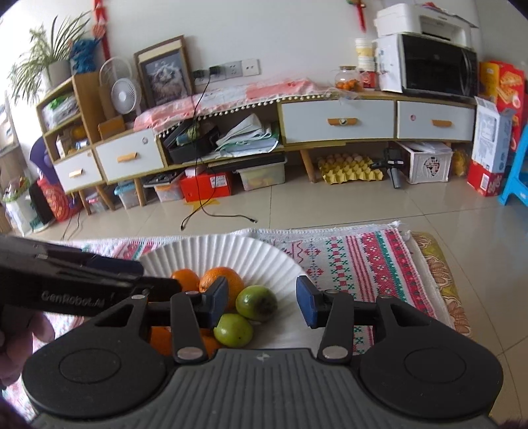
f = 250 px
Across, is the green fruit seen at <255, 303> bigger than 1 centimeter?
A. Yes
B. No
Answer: A. Yes
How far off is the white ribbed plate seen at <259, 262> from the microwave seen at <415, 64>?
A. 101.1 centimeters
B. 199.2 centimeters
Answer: A. 101.1 centimeters
